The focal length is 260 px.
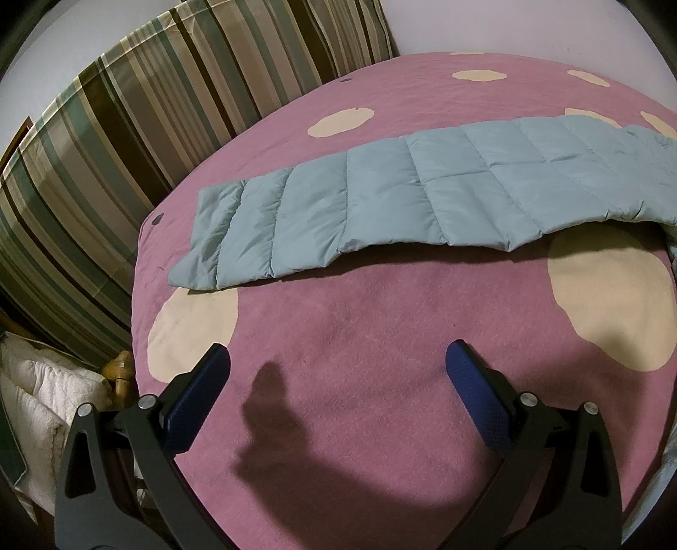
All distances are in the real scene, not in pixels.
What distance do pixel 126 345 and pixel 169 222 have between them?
0.535 meters

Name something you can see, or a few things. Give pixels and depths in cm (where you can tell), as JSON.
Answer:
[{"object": "striped curtain", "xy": [106, 148]}, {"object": "pale blue quilted puffer garment", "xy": [423, 191], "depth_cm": 14.5}, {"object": "pink bed cover", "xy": [360, 305], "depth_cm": 12.9}]

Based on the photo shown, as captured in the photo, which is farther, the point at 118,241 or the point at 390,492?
the point at 118,241

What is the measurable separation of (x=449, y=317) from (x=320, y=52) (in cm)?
81.2

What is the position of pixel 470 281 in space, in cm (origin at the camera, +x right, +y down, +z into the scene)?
(6.5, 0.3, 11.5)

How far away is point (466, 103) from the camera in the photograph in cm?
25.4

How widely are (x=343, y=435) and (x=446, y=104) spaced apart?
0.366m

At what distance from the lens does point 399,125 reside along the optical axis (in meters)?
0.258

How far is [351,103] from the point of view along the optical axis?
14.92 inches

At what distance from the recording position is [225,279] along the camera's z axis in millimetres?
169

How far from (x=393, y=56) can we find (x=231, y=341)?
1058mm

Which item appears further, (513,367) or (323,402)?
(323,402)

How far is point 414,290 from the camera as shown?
12.3cm

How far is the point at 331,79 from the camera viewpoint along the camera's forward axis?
2.064 feet

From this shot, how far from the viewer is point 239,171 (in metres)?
0.346

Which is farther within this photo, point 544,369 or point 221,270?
point 221,270

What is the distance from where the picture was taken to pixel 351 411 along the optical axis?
0.323 ft

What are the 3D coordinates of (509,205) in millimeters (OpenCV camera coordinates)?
(93, -38, 115)
